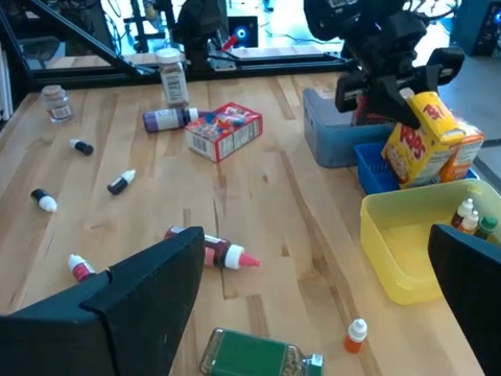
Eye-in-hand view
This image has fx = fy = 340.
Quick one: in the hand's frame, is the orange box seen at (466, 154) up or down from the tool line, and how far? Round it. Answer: Shift 0.06 meters down.
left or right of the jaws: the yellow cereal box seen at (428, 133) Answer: Looks like right.
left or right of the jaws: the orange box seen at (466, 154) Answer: Looks like right.
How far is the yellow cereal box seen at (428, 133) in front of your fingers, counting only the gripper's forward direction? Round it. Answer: Approx. 0.32 meters.
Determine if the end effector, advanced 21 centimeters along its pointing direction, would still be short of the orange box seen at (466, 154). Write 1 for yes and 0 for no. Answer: 1
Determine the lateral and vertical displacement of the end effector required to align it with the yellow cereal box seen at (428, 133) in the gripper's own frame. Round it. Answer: It's 0.16 meters right and 0.03 meters down.
